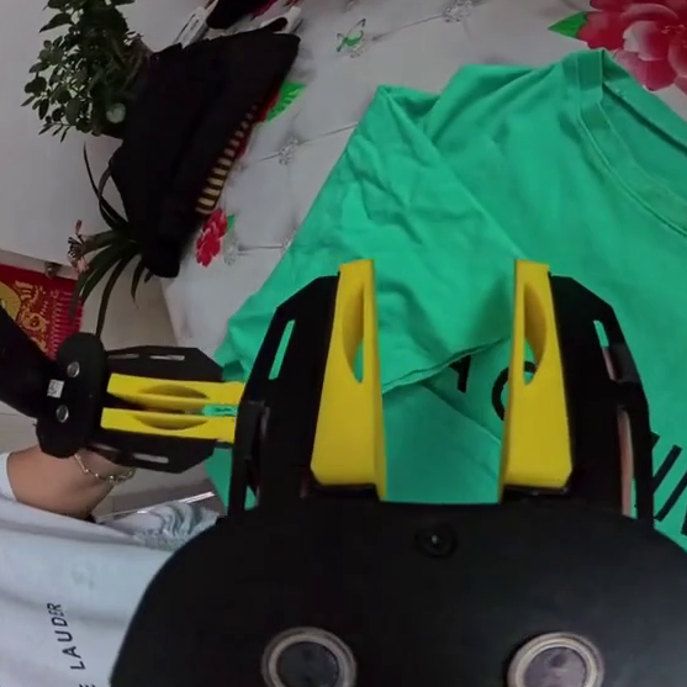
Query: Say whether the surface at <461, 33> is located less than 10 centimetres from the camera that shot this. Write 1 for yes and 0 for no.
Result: 0
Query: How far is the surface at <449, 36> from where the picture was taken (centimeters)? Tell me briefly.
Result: About 21.7 centimetres.
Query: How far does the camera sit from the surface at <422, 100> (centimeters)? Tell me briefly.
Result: The surface at <422, 100> sits about 22.2 centimetres away.
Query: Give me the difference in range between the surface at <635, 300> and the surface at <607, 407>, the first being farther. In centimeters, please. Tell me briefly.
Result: Depth difference is 6.9 centimetres.
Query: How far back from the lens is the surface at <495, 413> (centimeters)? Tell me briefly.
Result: The surface at <495, 413> sits about 18.7 centimetres away.
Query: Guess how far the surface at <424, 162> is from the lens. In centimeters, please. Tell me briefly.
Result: The camera is 21.5 centimetres from the surface at <424, 162>.
